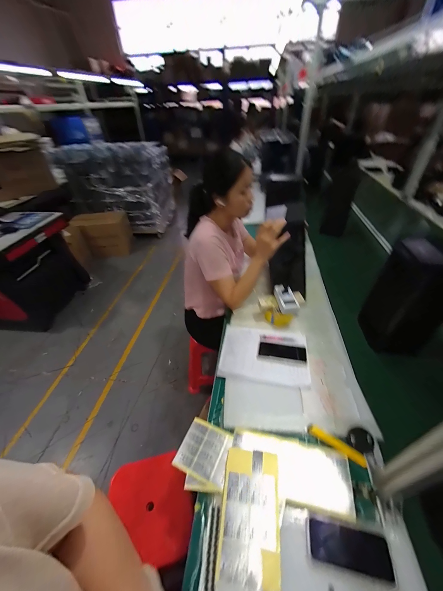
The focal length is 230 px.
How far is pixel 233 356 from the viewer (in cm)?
79.0

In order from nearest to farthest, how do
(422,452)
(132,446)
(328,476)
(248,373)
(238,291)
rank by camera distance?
(422,452)
(328,476)
(248,373)
(238,291)
(132,446)

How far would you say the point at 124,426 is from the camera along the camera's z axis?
4.484 feet

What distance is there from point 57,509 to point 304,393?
2.066ft

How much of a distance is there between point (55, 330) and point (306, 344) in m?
2.06

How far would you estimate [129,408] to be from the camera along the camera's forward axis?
1.45 meters

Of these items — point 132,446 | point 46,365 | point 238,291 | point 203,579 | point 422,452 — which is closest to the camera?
point 422,452

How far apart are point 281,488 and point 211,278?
2.097 feet

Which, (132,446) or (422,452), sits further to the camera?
(132,446)

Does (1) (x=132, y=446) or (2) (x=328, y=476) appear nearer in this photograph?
(2) (x=328, y=476)

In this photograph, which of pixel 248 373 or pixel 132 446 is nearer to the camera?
pixel 248 373

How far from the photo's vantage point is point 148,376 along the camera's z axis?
1.61 m

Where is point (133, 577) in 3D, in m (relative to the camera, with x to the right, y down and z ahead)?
(-0.101, 0.324, 0.265)

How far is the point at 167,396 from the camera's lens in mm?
1485

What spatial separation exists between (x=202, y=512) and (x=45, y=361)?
1.77 metres

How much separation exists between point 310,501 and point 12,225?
2378 mm

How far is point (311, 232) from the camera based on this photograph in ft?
4.89

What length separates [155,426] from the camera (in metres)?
1.36

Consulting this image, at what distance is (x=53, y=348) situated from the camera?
6.029 feet

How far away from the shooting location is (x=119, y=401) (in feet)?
4.88

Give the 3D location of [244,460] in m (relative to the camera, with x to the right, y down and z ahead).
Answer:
(0.055, 0.398, 0.558)

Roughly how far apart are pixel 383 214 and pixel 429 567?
1.76 m

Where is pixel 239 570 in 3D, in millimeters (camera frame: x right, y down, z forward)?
(33, 515, 433)
